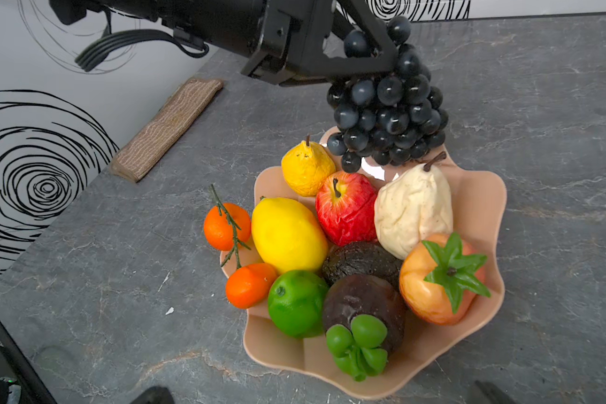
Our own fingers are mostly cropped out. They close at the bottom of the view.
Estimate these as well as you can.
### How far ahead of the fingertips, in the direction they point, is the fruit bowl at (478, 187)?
18.9cm.

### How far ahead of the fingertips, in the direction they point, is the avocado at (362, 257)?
16.0cm.

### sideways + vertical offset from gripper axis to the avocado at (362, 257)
3.9cm right, 5.8cm down.

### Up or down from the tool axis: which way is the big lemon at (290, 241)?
Down.

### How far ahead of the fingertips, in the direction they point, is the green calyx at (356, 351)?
7.6cm.

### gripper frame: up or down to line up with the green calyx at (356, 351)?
Down.

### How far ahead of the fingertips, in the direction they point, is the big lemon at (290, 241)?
17.9cm.

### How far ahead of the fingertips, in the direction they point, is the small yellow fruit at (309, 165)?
23.9cm.

